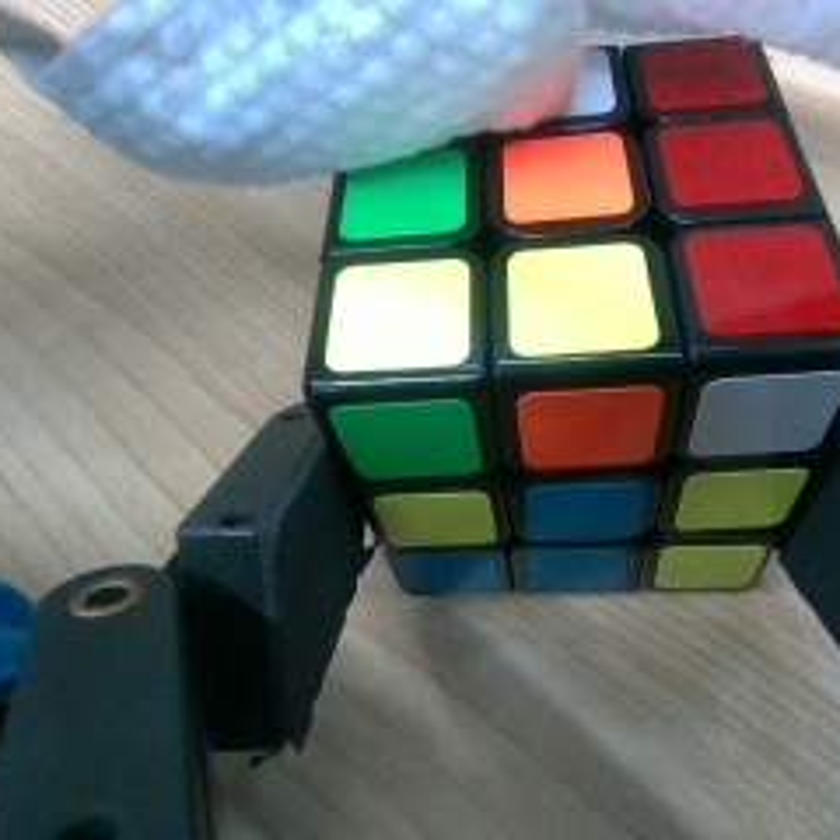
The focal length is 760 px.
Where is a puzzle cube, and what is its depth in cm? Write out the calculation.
Pixel: (582, 316)
Edges: (338, 452), (839, 252)
Apparent size = sqrt((839 - 338)^2 + (452 - 252)^2) = 539 px
Physical size ≈ 5.2 cm
Distance = focal length * physical size / apparent size = 760 * 5.2 / 539 = 7.3 cm
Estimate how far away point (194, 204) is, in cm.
18.0
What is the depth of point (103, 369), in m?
0.15
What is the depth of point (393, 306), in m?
0.07
